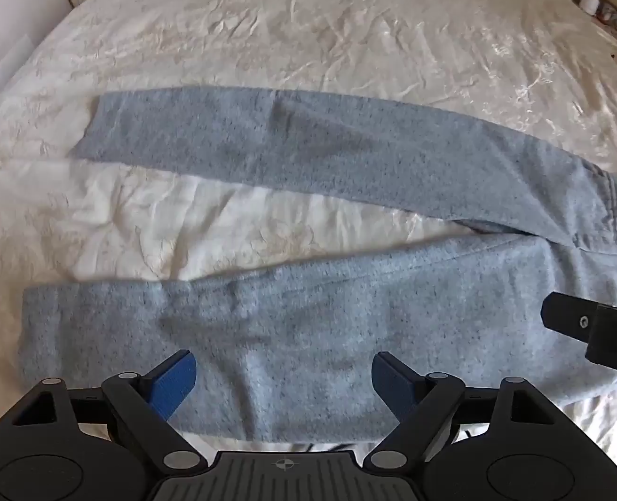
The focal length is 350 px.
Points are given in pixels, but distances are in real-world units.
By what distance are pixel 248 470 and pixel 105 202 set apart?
1.349 feet

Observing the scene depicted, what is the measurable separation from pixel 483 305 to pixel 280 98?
0.363 m

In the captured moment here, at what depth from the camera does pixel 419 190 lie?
1.261 feet

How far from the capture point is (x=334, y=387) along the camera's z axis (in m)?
0.300

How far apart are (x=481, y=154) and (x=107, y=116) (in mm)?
529

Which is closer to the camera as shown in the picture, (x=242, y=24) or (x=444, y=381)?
(x=444, y=381)

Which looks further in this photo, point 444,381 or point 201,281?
point 201,281

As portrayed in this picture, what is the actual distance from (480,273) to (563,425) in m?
0.312

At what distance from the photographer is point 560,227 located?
0.372 metres

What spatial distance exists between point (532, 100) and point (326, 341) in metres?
0.554

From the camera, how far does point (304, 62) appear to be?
0.491 m

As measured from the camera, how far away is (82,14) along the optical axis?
58.4cm

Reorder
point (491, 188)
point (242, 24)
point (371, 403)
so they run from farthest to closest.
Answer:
point (242, 24) → point (491, 188) → point (371, 403)

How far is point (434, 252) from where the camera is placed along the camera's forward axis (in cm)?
35.3

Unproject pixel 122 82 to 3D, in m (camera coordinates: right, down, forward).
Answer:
(-0.296, -0.281, 0.468)

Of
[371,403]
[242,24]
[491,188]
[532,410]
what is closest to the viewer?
[532,410]

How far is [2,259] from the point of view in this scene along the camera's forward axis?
1.067 feet

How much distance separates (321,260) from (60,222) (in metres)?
0.325

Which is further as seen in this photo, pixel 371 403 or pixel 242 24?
pixel 242 24

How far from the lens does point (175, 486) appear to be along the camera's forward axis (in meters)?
0.048

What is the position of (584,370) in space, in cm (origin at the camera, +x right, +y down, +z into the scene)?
(32.3, 12.9, 29.6)

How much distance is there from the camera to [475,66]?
519 mm

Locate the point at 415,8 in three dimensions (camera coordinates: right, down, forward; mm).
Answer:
(235, -527, 603)
